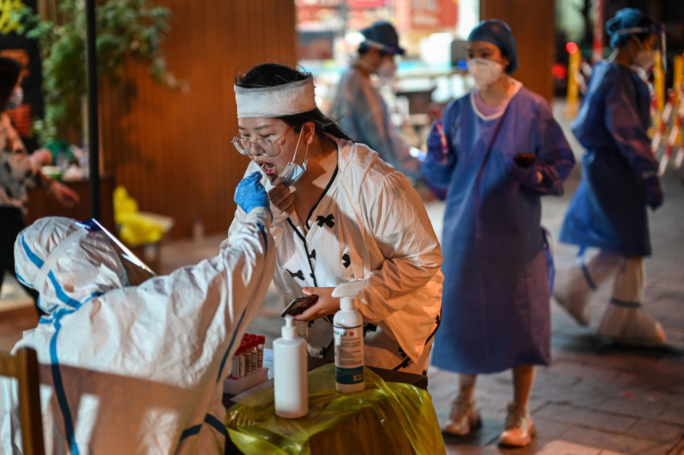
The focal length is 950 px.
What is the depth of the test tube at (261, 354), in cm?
218.8
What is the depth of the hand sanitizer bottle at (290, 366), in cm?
200.1
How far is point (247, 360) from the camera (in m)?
2.145
